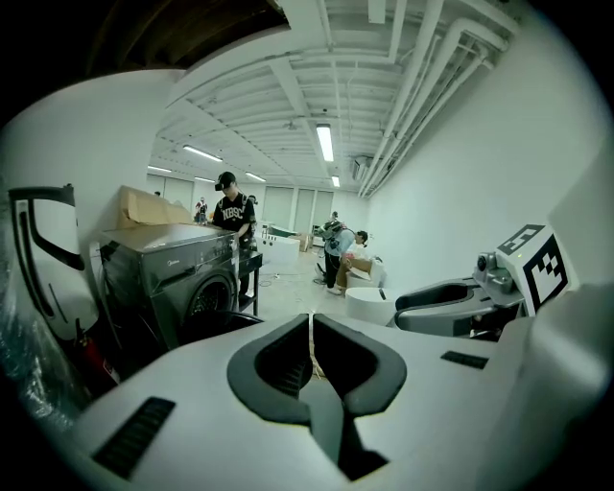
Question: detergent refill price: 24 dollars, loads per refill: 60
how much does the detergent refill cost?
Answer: 24 dollars

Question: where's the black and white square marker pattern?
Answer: on the white box on the right

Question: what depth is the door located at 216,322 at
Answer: 1.2ft

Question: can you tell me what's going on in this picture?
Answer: it's a wide fisheye view from a gripper in a white room with exposed ceiling pipes, with a washing machine on the left, someone in a black shirt and cap standing by it, and other people further back.

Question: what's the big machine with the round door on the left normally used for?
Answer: it's a washing machine, so it's normally used for washing clothes.

